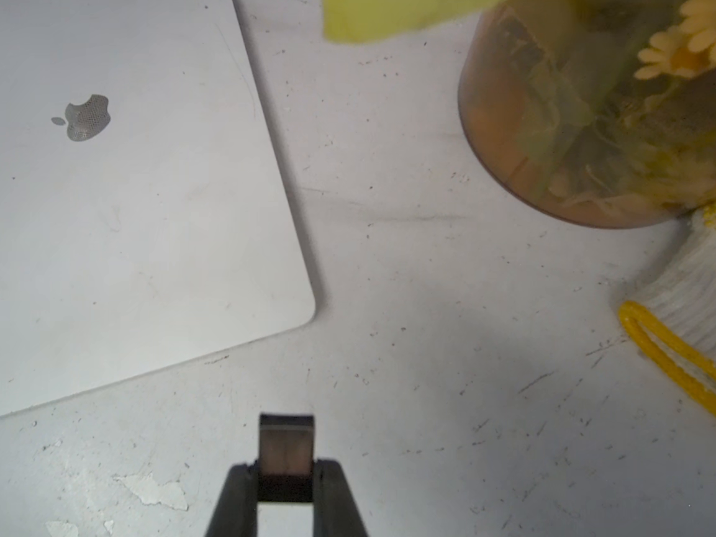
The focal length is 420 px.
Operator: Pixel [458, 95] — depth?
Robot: 25.9 centimeters
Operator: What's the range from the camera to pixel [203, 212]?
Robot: 22.2 centimeters
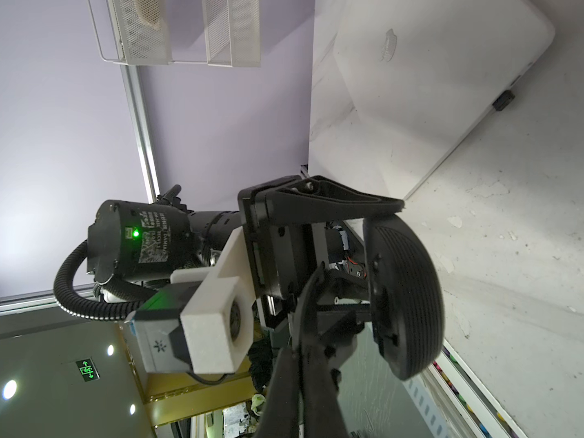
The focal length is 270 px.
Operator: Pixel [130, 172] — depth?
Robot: 66.1 centimeters
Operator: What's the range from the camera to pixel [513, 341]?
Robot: 23.6 centimeters
